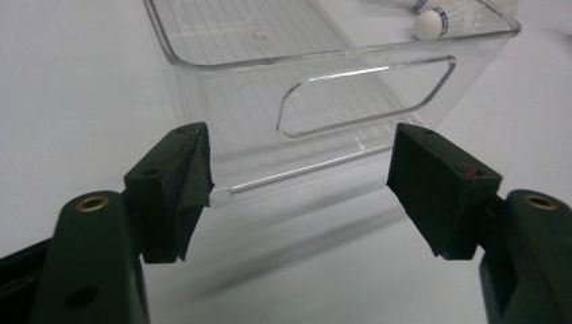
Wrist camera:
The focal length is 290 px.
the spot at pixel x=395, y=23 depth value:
11.3 in
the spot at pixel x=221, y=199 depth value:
5.8 in
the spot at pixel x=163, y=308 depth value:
4.6 in
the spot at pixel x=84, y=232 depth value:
2.4 in
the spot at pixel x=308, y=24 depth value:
10.1 in
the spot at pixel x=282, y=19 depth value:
10.1 in
